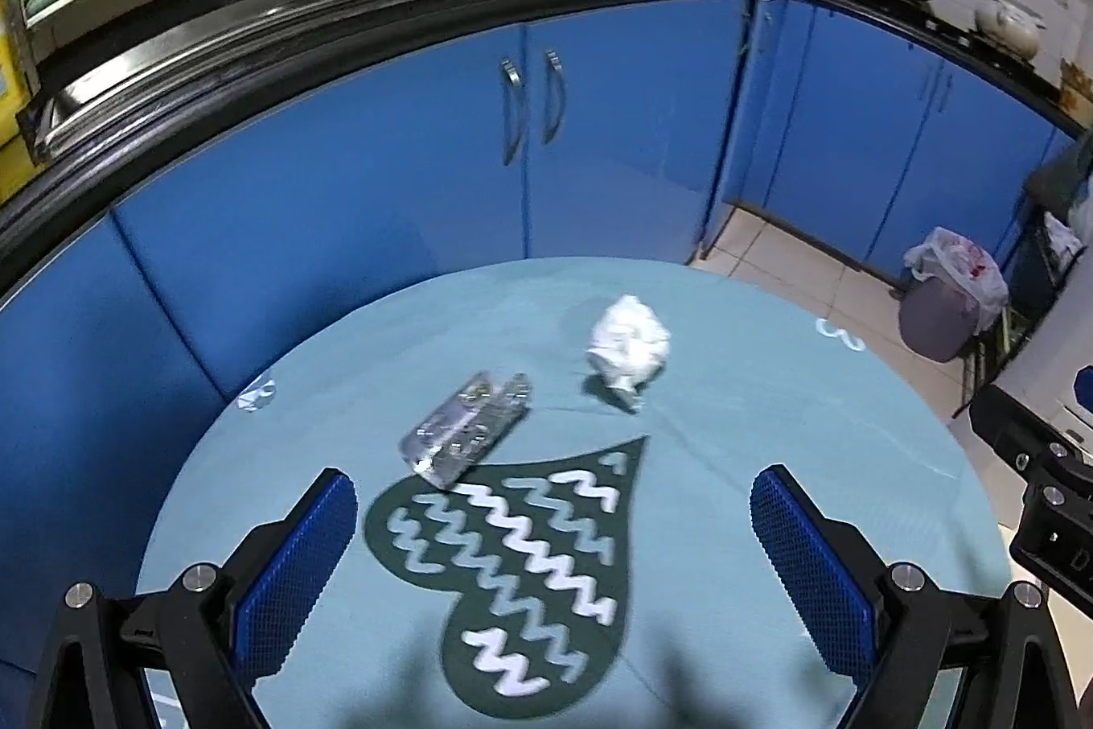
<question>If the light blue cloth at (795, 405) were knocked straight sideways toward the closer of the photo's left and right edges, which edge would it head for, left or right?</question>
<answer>Right.</answer>
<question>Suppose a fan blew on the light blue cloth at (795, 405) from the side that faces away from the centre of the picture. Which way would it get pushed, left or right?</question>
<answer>Left.</answer>
